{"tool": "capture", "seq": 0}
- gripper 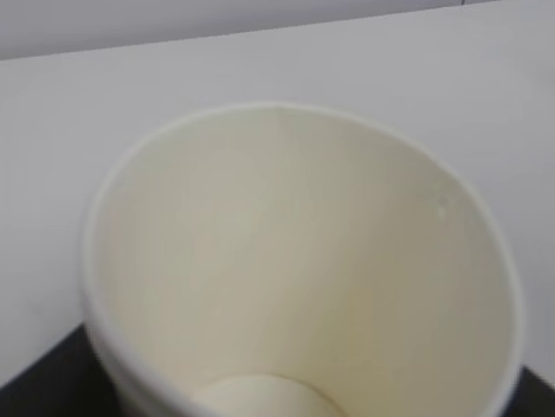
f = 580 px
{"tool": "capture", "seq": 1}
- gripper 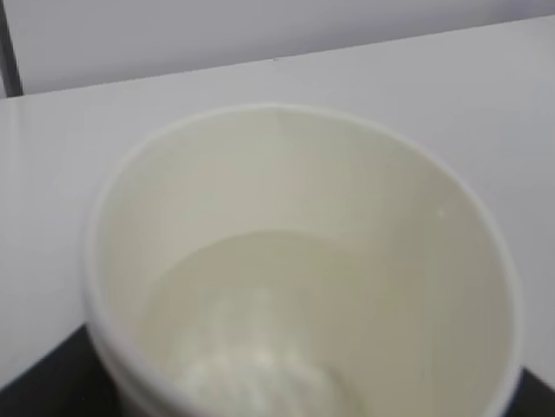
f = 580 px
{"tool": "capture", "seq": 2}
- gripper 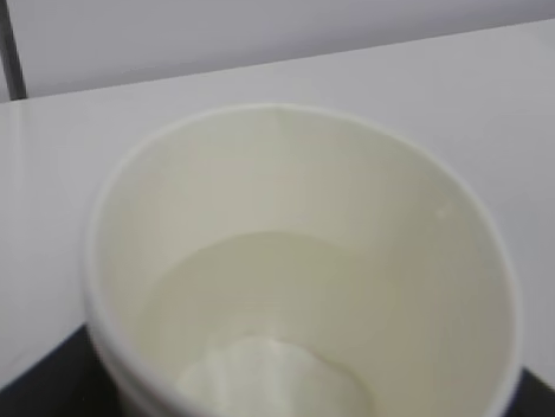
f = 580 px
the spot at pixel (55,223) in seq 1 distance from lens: 0.219 m
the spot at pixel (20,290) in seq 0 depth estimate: 0.185 m
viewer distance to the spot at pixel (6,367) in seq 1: 0.172 m
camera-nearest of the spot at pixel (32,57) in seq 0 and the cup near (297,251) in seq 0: the cup near (297,251) in seq 0
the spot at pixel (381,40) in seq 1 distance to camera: 0.380 m
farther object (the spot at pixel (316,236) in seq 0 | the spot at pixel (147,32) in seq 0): the spot at pixel (147,32) in seq 0
